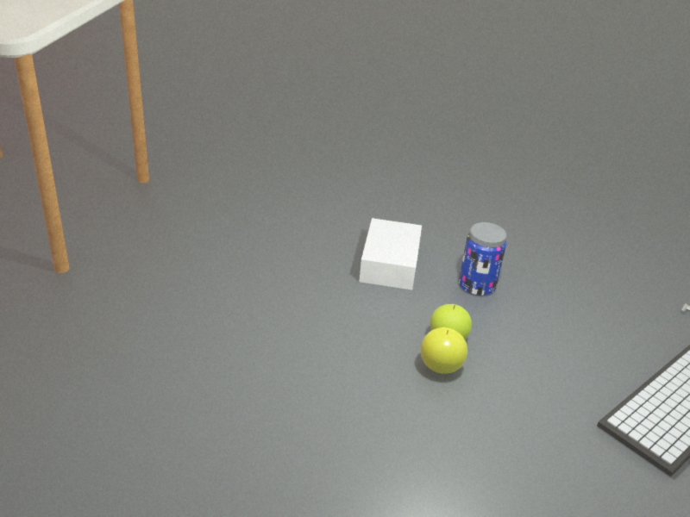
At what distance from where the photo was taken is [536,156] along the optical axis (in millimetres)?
2005

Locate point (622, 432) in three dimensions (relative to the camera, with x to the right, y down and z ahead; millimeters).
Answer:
(440, 277, 1164)

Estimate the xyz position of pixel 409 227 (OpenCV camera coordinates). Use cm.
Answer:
(13.5, -6.5, 154.6)

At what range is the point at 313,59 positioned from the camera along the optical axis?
2.51m

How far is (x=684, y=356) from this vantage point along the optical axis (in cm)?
132.5

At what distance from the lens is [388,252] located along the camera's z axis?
1462mm

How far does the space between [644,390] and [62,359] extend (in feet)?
3.23

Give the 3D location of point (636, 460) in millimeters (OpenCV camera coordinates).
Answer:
(451, 314, 1137)

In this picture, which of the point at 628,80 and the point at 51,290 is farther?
the point at 628,80

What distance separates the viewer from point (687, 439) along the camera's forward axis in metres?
1.16

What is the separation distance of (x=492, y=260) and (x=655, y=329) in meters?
0.34

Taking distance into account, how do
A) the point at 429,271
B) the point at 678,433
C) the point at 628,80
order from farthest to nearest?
the point at 628,80, the point at 429,271, the point at 678,433

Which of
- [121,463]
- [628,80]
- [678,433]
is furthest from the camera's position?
[628,80]

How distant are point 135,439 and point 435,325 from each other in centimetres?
53.9

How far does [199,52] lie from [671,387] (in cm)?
185.9

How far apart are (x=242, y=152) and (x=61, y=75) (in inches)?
29.27

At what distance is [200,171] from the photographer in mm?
1803

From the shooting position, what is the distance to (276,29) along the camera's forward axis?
2.75 metres

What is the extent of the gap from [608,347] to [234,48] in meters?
1.72

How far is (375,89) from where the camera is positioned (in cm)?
232.7

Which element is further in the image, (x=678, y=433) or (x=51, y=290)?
(x=51, y=290)

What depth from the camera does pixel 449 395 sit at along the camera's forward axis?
1.23 metres

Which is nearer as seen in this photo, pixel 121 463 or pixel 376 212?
pixel 121 463
